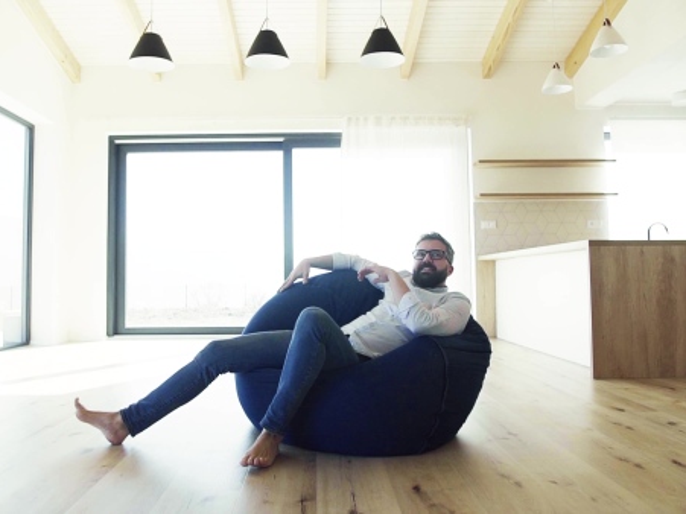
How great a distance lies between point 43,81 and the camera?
17.7ft

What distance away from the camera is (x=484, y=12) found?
5559 millimetres

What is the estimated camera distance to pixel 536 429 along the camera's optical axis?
7.74 feet

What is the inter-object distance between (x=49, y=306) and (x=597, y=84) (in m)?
6.21

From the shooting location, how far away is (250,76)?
6.03m

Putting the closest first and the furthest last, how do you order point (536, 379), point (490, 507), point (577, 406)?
point (490, 507) < point (577, 406) < point (536, 379)

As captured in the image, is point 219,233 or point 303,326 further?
point 219,233

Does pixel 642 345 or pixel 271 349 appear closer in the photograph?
pixel 271 349

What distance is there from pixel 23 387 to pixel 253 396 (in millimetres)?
2022

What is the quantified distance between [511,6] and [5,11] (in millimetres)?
4745

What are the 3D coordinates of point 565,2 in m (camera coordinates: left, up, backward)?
(-2.22, 2.56, -5.52)

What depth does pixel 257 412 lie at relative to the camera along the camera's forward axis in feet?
6.92

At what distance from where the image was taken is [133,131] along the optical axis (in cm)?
601

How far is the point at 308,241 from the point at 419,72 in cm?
229

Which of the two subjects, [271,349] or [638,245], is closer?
[271,349]

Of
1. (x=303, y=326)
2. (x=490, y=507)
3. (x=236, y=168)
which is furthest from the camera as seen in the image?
(x=236, y=168)

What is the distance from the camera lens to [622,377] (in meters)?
3.55

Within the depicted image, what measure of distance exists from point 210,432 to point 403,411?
34.7 inches

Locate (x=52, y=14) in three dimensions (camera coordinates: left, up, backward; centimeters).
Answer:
(294, 246, -532)

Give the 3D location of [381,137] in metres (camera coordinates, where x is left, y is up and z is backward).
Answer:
(-0.42, 1.33, -6.02)

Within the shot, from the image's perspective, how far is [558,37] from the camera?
5.93 metres

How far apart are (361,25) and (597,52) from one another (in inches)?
93.3

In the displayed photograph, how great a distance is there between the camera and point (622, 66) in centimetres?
526
